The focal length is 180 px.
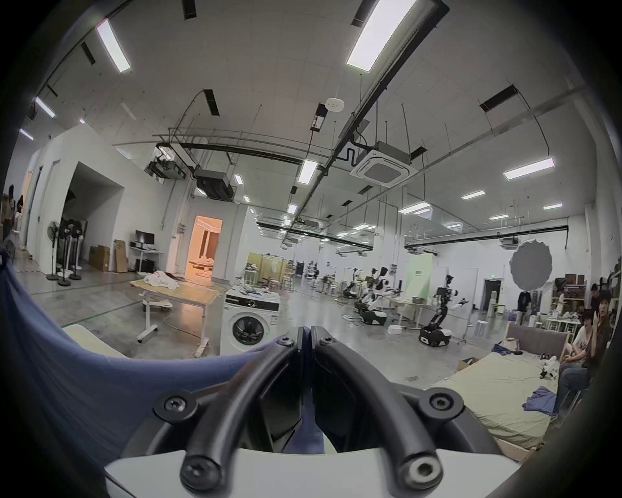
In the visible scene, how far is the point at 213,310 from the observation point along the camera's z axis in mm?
3508

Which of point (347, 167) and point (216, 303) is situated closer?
point (216, 303)

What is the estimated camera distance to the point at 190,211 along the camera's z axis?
605.9cm

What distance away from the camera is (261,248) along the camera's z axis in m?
8.753

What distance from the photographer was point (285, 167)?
24.743ft

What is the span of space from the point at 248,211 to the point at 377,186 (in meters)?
5.700

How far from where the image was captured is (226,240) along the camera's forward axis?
20.962ft

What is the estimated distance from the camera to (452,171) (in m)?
5.063

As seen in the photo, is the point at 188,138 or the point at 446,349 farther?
the point at 188,138

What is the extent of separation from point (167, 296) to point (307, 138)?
19.241 feet

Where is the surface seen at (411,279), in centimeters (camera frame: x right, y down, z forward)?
(308.8, 93.2, 507.5)

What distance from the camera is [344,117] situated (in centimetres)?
425.6

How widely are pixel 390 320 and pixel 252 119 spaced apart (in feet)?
25.124

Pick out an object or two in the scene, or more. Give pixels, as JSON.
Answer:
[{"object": "cloth", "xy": [67, 371]}, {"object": "bed", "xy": [499, 390]}]

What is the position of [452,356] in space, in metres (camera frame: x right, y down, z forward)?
(2.656, 2.012, 2.392)

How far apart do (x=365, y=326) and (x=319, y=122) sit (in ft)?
19.116

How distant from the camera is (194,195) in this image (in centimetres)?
614.3

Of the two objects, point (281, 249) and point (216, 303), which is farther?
point (281, 249)
